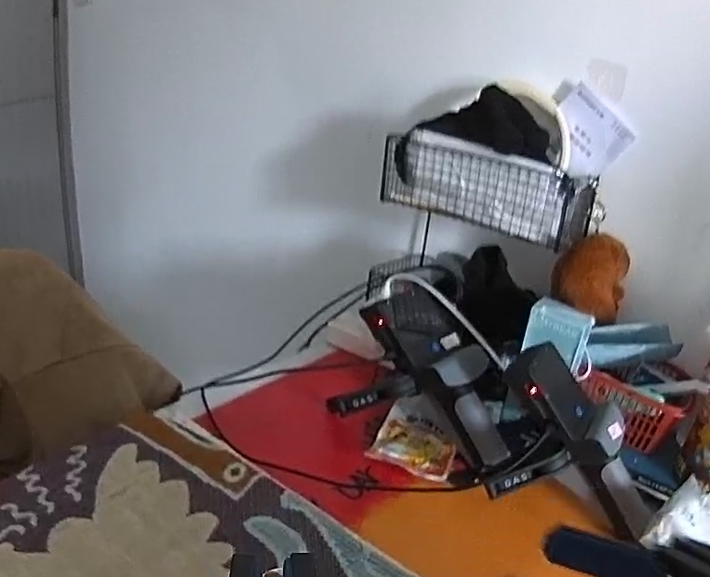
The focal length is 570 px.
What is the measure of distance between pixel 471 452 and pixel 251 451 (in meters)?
0.227

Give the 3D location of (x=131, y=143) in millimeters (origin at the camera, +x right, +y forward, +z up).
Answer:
(-556, 1383, 398)

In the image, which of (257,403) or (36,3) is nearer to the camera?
(257,403)

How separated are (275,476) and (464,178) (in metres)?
0.421

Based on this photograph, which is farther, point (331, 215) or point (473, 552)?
point (331, 215)

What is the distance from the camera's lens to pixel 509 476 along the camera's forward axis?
48.5 cm

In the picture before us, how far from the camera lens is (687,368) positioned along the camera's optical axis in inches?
27.65

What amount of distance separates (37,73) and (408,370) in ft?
4.898

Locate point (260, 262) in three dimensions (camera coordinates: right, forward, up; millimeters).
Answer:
(-197, 1200, 56)

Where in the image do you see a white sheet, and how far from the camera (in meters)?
[595,129], 0.712 meters

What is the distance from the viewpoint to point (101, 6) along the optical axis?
1.311 m

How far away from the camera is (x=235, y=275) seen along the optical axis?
1.257 m

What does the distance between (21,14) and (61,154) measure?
1.559 feet

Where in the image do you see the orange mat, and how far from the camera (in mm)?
[450,530], 492 mm

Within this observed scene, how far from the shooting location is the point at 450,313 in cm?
66.4

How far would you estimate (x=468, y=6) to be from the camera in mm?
780

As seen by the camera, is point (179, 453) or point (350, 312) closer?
point (179, 453)

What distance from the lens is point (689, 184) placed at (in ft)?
2.149

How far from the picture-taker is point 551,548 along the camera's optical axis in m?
0.228
